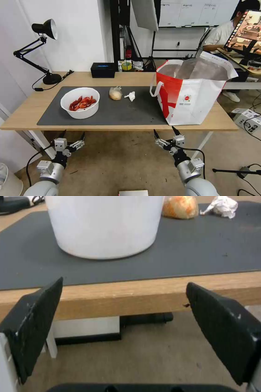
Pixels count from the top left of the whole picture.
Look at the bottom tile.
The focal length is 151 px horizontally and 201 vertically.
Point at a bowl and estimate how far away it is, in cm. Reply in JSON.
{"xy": [103, 214], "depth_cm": 19.7}
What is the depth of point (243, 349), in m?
0.072
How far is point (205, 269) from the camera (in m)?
0.206
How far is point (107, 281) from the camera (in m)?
0.194
